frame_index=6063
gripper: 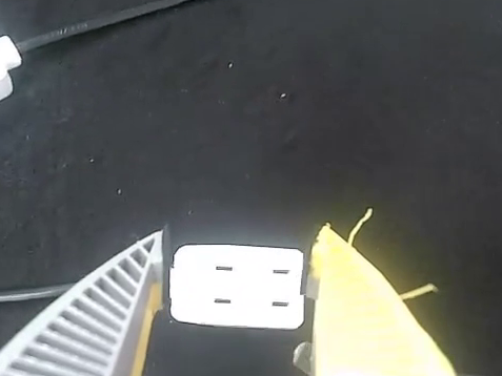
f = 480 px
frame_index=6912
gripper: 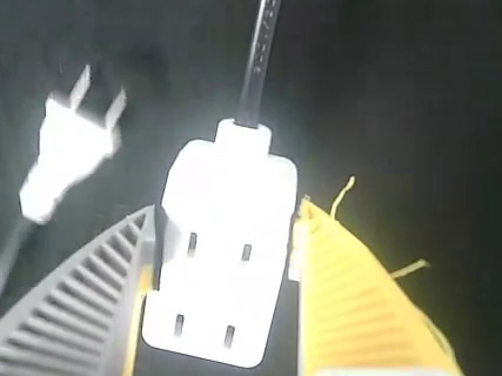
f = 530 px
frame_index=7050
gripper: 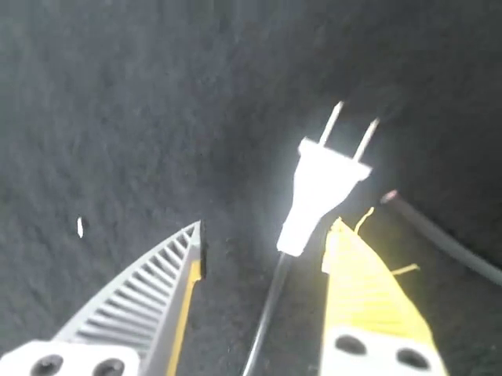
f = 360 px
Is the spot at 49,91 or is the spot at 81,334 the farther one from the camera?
The spot at 49,91.
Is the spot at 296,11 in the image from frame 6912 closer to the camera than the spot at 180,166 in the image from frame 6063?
Yep.
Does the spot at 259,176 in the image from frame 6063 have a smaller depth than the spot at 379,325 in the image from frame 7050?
Nope.
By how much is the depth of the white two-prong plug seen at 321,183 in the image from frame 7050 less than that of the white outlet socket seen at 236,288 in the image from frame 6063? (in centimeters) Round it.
5 cm.
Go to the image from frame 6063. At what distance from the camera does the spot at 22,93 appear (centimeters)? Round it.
20 cm.
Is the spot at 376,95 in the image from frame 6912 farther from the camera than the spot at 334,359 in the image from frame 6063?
Yep.
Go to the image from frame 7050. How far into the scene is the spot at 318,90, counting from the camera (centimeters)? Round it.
12 cm.
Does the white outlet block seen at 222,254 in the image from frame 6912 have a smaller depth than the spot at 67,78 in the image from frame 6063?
Yep.
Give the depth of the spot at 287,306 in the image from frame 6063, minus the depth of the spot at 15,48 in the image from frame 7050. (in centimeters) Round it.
5 cm.
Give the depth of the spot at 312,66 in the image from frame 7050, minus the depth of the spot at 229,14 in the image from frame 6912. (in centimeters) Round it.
-5 cm.
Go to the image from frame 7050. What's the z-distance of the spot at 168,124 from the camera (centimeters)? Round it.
13 cm.
